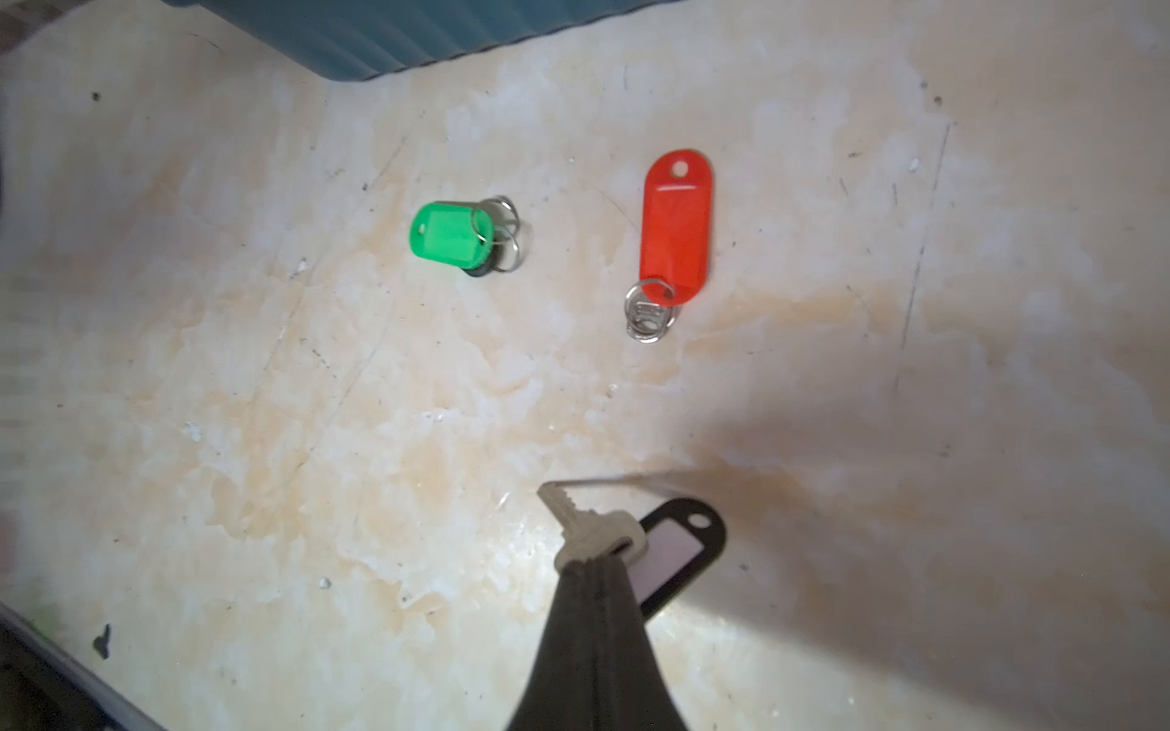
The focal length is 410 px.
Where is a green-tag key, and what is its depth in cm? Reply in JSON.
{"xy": [452, 239], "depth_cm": 16.4}
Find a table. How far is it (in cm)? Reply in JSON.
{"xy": [254, 412], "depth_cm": 21.4}
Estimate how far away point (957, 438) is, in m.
0.108
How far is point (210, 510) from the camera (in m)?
0.223
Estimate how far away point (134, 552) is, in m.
0.249
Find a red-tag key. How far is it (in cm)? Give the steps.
Position in the image: (677, 226)
Endpoints: (642, 241), (708, 252)
Span in pixels = sqrt((708 - 642)^2 + (252 - 241)^2) = 67 px
Actual span ≈ 2.2 cm
Depth = focal length * actual span / span in pixels = 410 * 2.2 / 67 = 13.5 cm
